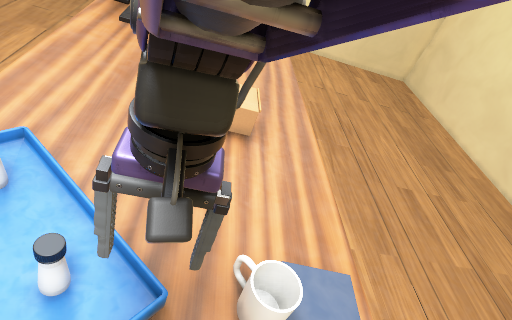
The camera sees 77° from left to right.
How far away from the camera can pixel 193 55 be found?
170 millimetres

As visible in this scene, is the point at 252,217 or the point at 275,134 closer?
the point at 252,217

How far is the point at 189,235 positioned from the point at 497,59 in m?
3.893

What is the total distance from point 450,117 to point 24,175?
3907 millimetres

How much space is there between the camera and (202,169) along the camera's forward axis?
0.233m

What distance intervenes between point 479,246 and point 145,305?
2.336 meters

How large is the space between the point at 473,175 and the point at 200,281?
3.118 metres

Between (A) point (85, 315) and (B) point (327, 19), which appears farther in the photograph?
(A) point (85, 315)

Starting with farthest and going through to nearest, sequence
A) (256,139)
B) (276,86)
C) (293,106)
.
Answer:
(276,86) → (293,106) → (256,139)

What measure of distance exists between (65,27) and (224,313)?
101.2 centimetres

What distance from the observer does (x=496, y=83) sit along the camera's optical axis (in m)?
3.050

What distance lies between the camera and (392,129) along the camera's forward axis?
3.085 meters

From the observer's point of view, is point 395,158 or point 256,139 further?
point 395,158

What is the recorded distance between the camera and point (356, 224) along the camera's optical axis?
1887 millimetres

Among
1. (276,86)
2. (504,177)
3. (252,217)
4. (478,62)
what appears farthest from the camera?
(478,62)

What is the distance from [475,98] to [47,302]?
384.9 centimetres

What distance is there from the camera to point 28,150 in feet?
1.974

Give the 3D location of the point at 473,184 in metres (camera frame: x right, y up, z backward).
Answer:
(1.862, -0.210, -2.744)

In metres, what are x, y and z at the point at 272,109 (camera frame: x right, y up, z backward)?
(0.054, 0.164, -1.040)

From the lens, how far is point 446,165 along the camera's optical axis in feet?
9.381

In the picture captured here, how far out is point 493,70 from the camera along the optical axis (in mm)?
3111

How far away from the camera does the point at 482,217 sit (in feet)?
7.826

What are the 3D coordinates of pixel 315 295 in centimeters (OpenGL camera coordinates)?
(10.2, -23.3, -55.2)
